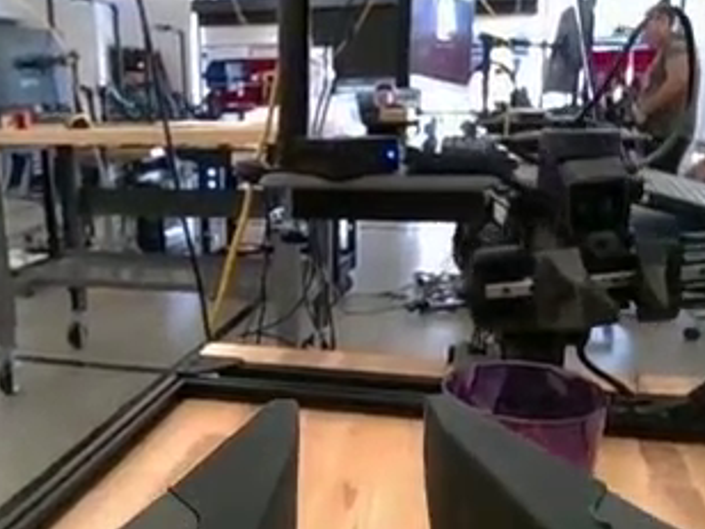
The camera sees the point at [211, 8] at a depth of 517 cm.
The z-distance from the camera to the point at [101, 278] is 308 cm.
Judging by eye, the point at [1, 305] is 287 cm from the camera.
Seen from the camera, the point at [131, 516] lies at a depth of 56 cm.
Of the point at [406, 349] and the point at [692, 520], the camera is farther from the point at [406, 349].
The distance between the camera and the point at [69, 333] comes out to 335 cm.
